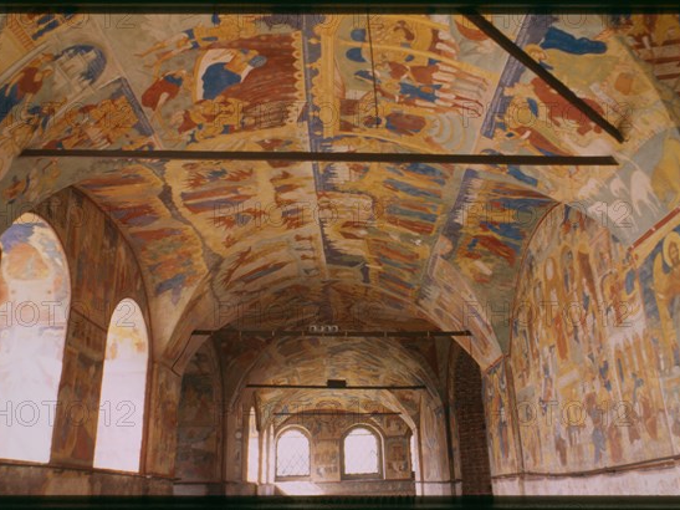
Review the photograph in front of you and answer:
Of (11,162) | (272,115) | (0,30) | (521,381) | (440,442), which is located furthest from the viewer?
(440,442)

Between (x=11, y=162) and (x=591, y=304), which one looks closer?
(x=11, y=162)

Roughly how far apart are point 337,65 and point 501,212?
437 centimetres

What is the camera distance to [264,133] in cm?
958

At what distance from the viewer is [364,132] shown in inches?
379

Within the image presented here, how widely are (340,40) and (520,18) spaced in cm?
218

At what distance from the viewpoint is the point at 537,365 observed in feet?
38.9

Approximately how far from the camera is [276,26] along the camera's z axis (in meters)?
7.39

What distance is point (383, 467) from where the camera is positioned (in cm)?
3667

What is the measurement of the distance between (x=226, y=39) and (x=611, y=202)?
507cm

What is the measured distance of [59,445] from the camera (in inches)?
358

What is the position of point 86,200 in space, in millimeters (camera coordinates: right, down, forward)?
(-4151, -885, 10425)

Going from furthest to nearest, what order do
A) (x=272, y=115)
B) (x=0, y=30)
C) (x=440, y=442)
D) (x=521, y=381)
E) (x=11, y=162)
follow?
(x=440, y=442), (x=521, y=381), (x=272, y=115), (x=11, y=162), (x=0, y=30)

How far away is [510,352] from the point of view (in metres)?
13.4

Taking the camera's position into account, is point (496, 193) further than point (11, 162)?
Yes

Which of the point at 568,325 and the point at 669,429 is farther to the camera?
the point at 568,325

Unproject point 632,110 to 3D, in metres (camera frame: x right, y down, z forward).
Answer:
(3.10, -1.54, 6.79)

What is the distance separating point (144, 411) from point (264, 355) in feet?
32.0

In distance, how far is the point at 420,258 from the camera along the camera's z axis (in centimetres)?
1405

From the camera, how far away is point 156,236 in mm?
12179

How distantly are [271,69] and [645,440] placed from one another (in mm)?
6599

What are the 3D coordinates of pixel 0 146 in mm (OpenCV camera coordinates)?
(-3686, -1182, 6912)

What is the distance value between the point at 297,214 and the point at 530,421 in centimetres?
610
